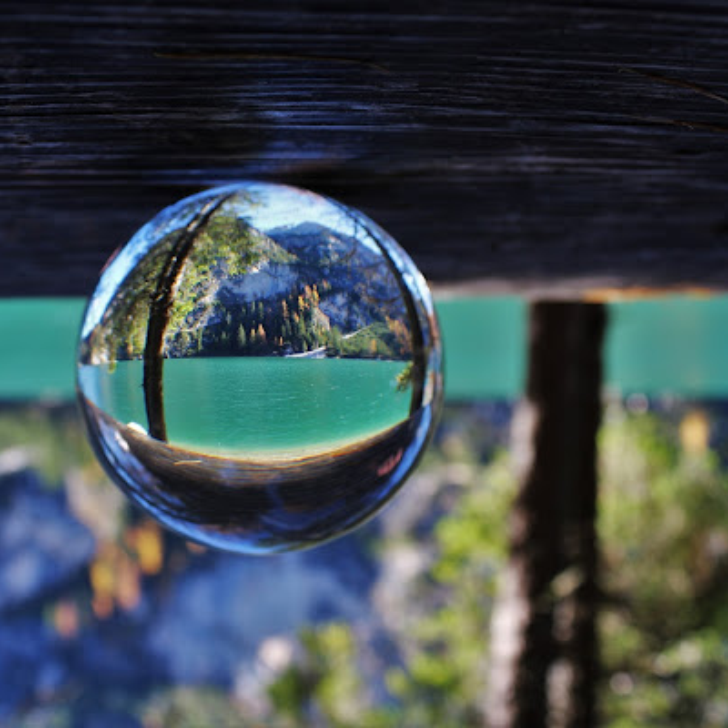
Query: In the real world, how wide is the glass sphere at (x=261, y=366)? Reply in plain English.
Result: Something like 80 mm.
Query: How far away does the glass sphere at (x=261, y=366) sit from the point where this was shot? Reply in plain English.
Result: Depth: 278 mm.
